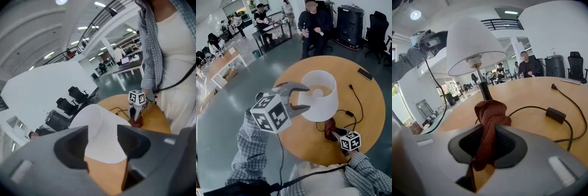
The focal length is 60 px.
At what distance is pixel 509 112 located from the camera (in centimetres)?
20.9

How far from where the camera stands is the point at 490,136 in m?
0.09

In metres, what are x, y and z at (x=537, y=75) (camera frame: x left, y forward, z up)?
(-1.316, 1.275, 0.613)

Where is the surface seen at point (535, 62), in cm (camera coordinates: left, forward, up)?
(-126.3, 117.7, 97.4)

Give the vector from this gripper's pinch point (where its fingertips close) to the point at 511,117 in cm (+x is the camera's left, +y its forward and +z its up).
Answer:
(-7.9, 7.4, -1.4)

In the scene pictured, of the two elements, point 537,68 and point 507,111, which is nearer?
point 507,111

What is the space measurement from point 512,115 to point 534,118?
7.1 centimetres

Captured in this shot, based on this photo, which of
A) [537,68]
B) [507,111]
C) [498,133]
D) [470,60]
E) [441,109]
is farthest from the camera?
[441,109]

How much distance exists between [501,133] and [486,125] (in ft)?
0.11

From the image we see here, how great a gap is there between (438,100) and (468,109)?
4090 mm

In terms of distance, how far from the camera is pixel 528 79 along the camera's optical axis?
0.51 meters

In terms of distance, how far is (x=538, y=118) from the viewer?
131 millimetres

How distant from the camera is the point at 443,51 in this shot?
1.64m

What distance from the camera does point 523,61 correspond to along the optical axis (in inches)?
50.82

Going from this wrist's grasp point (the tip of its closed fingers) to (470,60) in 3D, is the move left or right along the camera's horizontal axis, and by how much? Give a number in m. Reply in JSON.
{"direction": "left", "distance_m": 0.057}

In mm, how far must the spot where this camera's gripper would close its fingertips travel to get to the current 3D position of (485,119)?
8

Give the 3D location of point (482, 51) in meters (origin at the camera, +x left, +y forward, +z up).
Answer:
(0.015, 0.099, 0.098)

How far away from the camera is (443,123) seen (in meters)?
0.27

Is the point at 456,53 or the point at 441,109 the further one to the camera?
the point at 441,109

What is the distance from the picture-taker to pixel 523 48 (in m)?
1.50

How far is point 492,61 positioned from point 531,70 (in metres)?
1.66

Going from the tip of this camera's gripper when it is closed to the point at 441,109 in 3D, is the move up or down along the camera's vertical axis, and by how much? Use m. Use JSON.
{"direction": "down", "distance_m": 0.703}

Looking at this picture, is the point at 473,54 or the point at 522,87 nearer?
the point at 473,54

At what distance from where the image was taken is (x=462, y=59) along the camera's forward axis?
0.330 feet

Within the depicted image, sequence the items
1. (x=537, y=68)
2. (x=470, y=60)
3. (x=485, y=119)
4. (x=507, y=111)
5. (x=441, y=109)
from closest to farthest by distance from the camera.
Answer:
(x=485, y=119), (x=470, y=60), (x=507, y=111), (x=537, y=68), (x=441, y=109)

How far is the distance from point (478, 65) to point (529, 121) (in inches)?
9.55

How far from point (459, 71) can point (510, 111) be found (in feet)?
0.84
